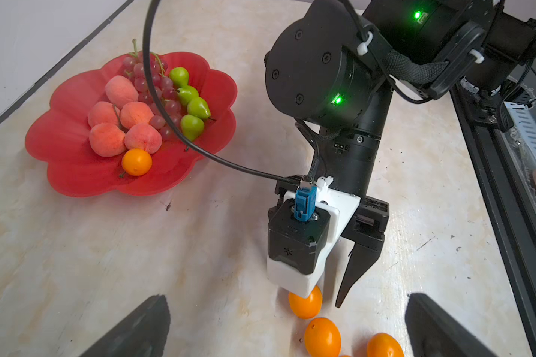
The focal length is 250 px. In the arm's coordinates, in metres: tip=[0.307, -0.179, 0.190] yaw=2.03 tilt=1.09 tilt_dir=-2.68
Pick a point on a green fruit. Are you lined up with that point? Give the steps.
Green fruit: pixel (192, 125)
Going straight down, the gripper lands at: (282, 341)
Gap right in the picture ≈ -0.126 m
Gap up in the picture ≈ 0.235 m
Picture right, in the arm's axes = (cos(yaw), sin(yaw)) = (cos(2.03), sin(2.03)) = (-0.443, 0.896)
Picture up, in the arm's axes = (-sin(yaw), cos(yaw)) = (-0.896, -0.443)
Move = gap right · picture right + gap up · picture up = -0.126 · (-0.443, 0.896) + 0.235 · (-0.896, -0.443) = (-0.155, -0.217) m
Target = tip + move = (0.307, -0.179) + (-0.155, -0.217) = (0.152, -0.396) m
Length of the move = √((-0.155)² + (-0.217)²) = 0.267 m
Lined up (within 0.02 m)? 0.267 ≥ 0.02, so no
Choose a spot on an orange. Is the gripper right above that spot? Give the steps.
Orange: pixel (322, 337)
Going straight down, the gripper lands at: (282, 341)
Gap right in the picture ≈ 0.036 m
Gap up in the picture ≈ 0.000 m
Picture right, in the arm's axes = (cos(yaw), sin(yaw)) = (cos(2.03), sin(2.03)) = (-0.443, 0.896)
Picture up, in the arm's axes = (-sin(yaw), cos(yaw)) = (-0.896, -0.443)
Move = gap right · picture right + gap up · picture up = 0.036 · (-0.443, 0.896) + 0.000 · (-0.896, -0.443) = (-0.016, 0.032) m
Target = tip + move = (0.307, -0.179) + (-0.016, 0.032) = (0.291, -0.147) m
Length of the move = √((-0.016)² + 0.032²) = 0.036 m
Lined up (within 0.02 m)? 0.036 ≥ 0.02, so no
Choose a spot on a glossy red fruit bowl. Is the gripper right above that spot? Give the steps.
Glossy red fruit bowl: pixel (83, 173)
Going straight down, the gripper lands at: (282, 341)
Gap right in the picture ≈ -0.240 m
Gap up in the picture ≈ 0.156 m
Picture right, in the arm's axes = (cos(yaw), sin(yaw)) = (cos(2.03), sin(2.03)) = (-0.443, 0.896)
Picture up, in the arm's axes = (-sin(yaw), cos(yaw)) = (-0.896, -0.443)
Move = gap right · picture right + gap up · picture up = -0.240 · (-0.443, 0.896) + 0.156 · (-0.896, -0.443) = (-0.033, -0.284) m
Target = tip + move = (0.307, -0.179) + (-0.033, -0.284) = (0.274, -0.463) m
Length of the move = √((-0.033)² + (-0.284)²) = 0.286 m
Lined up (within 0.02 m)? 0.286 ≥ 0.02, so no
